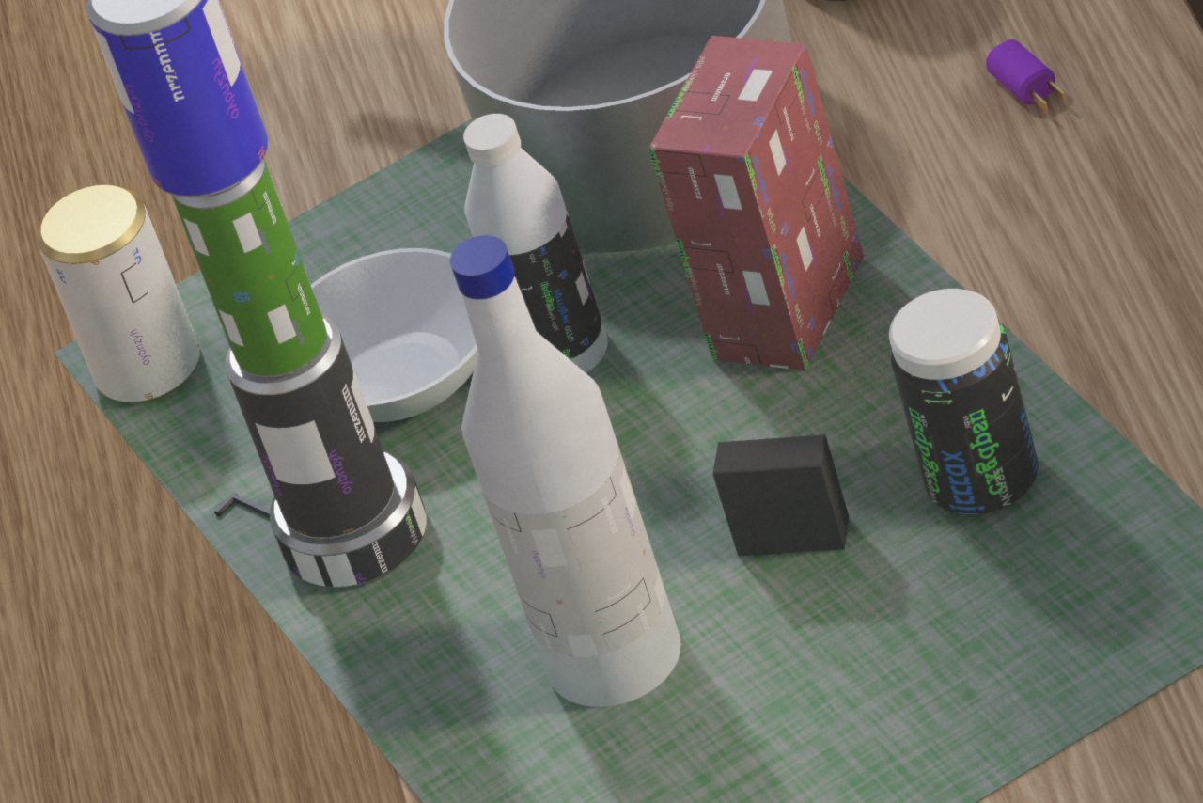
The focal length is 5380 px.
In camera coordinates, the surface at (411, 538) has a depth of 3.03 meters.
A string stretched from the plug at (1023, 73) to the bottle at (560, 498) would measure 0.52 meters.
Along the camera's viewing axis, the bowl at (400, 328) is 3.17 meters out.
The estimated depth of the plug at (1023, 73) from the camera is 3.19 meters.
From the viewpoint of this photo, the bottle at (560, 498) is 2.81 meters away.
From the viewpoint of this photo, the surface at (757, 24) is 3.13 meters away.
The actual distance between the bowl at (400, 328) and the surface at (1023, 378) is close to 0.39 meters.
